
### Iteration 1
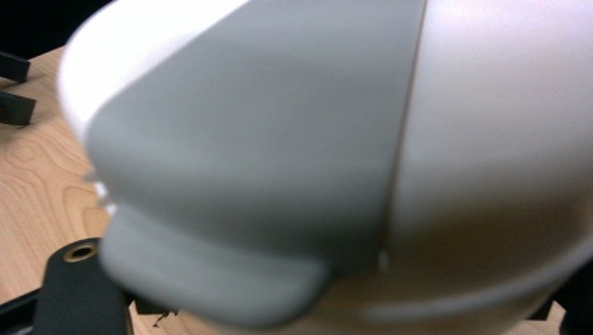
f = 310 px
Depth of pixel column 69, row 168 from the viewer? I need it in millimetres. The depth is 204 millimetres.

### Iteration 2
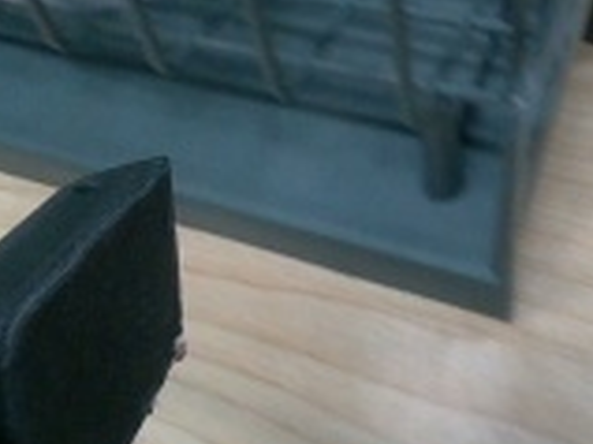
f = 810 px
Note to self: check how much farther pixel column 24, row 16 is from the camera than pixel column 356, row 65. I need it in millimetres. About 36 millimetres further away.
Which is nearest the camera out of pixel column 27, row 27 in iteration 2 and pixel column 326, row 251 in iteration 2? It's pixel column 326, row 251 in iteration 2.
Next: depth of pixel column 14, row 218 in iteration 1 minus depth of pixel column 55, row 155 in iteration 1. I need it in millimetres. That's about -37 millimetres.
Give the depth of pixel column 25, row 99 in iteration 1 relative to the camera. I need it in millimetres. It's about 232 millimetres away.
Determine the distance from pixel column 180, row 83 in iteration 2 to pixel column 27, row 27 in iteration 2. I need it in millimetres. They're about 49 millimetres apart.
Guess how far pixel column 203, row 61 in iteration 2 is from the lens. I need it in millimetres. Its depth is about 201 millimetres.
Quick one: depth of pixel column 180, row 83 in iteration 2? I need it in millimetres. I'd estimate 203 millimetres.
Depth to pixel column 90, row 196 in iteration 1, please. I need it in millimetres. It's roughly 184 millimetres from the lens.
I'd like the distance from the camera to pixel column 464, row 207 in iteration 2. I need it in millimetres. Estimated at 169 millimetres.
